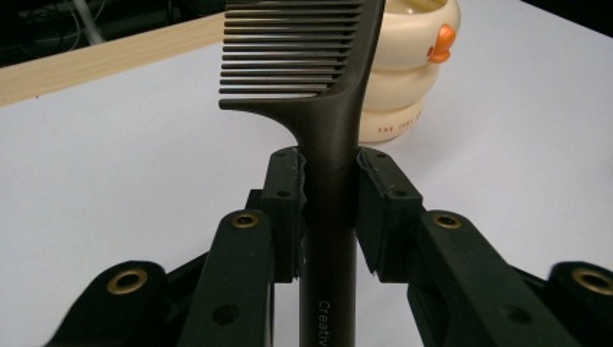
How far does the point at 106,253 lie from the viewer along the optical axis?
17.9 cm

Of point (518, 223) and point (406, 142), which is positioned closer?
point (518, 223)

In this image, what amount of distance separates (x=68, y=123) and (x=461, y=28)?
43.3 cm

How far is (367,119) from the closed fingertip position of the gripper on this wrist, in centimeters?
12.7

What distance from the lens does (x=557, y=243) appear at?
0.679ft

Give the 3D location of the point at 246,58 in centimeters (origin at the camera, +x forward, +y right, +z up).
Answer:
(9.2, -1.8, 3.4)

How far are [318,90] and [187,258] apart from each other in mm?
137

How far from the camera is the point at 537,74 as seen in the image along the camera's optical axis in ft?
1.104

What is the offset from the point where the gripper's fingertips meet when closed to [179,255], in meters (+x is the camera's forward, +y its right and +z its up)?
(0.069, -0.083, -0.040)

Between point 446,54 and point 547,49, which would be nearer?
point 446,54

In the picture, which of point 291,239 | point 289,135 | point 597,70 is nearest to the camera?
point 291,239

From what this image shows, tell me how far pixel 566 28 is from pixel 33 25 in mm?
2005

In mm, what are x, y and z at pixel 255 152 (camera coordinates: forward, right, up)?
(237, -39, 16)

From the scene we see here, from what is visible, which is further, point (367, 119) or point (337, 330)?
point (367, 119)

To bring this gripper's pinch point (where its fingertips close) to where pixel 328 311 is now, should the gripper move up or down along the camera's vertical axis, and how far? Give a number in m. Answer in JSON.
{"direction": "down", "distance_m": 0.034}

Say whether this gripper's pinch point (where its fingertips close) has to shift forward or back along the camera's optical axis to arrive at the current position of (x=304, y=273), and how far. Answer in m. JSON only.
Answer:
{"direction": "back", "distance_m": 0.018}

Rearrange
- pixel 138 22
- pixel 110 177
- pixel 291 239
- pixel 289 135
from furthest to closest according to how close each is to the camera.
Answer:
1. pixel 138 22
2. pixel 289 135
3. pixel 110 177
4. pixel 291 239

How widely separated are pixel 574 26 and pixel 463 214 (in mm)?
396

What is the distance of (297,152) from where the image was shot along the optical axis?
0.099 m

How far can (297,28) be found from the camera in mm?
91

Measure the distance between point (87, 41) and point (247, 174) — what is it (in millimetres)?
1644

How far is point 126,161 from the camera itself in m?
0.222

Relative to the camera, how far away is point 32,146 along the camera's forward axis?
0.223 m

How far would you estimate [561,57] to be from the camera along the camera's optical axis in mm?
364

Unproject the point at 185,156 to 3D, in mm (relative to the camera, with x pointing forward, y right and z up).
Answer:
(229, -88, 12)

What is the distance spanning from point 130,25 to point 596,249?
1.891 metres

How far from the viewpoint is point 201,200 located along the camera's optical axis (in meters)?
0.207
